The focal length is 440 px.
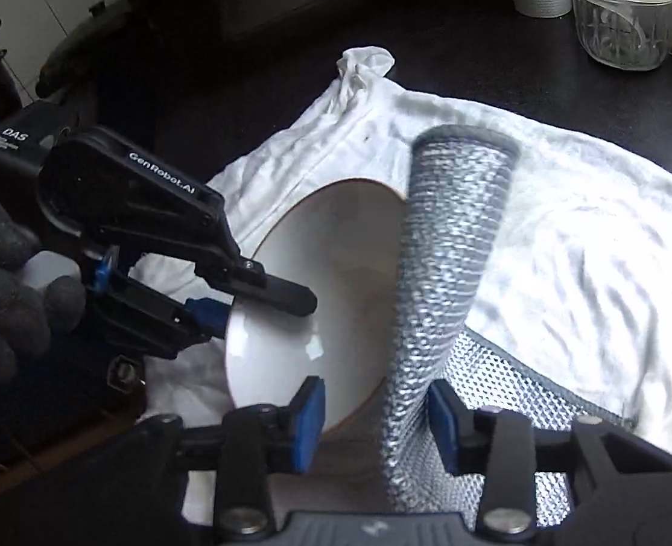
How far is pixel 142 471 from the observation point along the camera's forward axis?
0.213 feet

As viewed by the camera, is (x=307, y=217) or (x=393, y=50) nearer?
(x=307, y=217)

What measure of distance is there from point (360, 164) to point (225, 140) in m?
0.173

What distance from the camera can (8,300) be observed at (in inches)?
5.77

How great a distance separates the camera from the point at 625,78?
304 millimetres

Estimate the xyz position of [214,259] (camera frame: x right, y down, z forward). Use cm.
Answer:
(-5.5, -0.6, 19.8)

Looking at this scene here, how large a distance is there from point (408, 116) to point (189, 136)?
261 mm

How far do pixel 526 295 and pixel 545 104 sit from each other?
0.185 meters

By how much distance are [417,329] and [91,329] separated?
189mm

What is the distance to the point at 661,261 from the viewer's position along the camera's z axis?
0.659ft

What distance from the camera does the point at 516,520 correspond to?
0.053m

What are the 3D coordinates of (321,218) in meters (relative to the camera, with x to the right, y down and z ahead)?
(-0.007, -0.025, 0.210)

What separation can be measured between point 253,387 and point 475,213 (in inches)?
5.44

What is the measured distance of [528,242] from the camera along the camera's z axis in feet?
0.796

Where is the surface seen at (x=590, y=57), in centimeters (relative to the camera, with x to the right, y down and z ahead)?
(23.1, -20.4, 33.5)

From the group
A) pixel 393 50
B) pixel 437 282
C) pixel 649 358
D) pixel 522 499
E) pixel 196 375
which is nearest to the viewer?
pixel 522 499

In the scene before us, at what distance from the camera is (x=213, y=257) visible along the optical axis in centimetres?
19.8

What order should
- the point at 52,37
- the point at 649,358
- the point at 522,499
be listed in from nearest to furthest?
the point at 522,499, the point at 649,358, the point at 52,37

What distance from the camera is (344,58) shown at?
1.383ft

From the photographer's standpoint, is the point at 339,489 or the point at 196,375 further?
the point at 196,375

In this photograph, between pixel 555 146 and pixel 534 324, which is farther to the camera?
pixel 555 146

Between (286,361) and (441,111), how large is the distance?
0.236 metres

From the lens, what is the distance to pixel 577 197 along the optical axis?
24.7 centimetres
